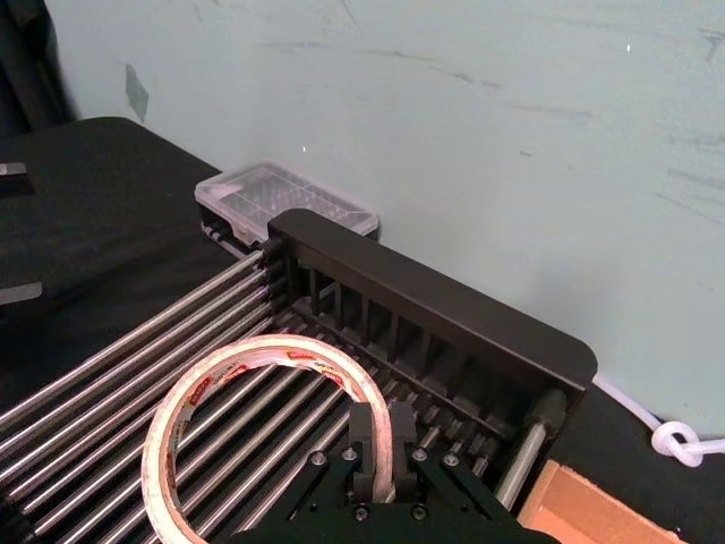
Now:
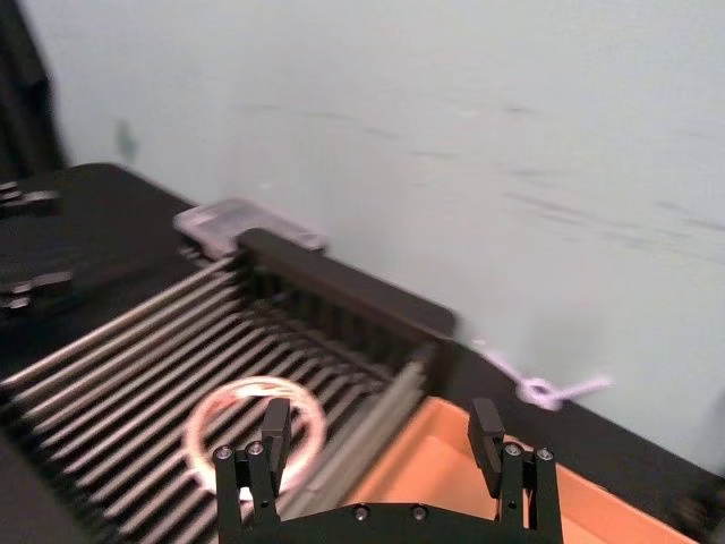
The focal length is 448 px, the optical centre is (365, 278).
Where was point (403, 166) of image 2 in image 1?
[504, 127]
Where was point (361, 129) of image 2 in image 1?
[444, 74]
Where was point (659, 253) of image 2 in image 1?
out of view
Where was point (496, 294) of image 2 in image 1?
[625, 308]
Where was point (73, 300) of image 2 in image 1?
[70, 293]
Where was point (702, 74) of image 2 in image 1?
out of view
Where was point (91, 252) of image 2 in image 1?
[94, 228]
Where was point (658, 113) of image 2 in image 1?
out of view
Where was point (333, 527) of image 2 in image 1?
on the gripper
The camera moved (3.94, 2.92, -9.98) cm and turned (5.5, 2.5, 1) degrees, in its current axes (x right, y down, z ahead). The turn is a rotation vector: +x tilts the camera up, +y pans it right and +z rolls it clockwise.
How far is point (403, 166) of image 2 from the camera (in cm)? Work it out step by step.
In image 1: (504, 127)
Lens distortion: small
Without the rotation = (504, 127) rotated by (-5.5, -2.5, -1) degrees = (477, 173)
Parallax in x = 477 - 403 = 74 px
Pixels from centre = 477 - 365 = 112 px
Depth = (focal length * move right - pixels from centre * move ahead) / parallax = (448 * 3.94 - 112 * (-9.98)) / 74 = (1765.12 - (-1117.76)) / 74 = 2882.88 / 74 = 39.0 cm
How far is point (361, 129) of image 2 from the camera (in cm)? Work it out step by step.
In image 1: (444, 74)
Lens distortion: small
Without the rotation = (444, 74) rotated by (-5.5, -2.5, -1) degrees = (418, 124)
Parallax in x = 418 - 361 = 57 px
Pixels from centre = 418 - 365 = 53 px
Depth = (focal length * move right - pixels from centre * move ahead) / parallax = (448 * 3.94 - 53 * (-9.98)) / 57 = (1765.12 - (-528.94)) / 57 = 2294.06 / 57 = 40.2 cm
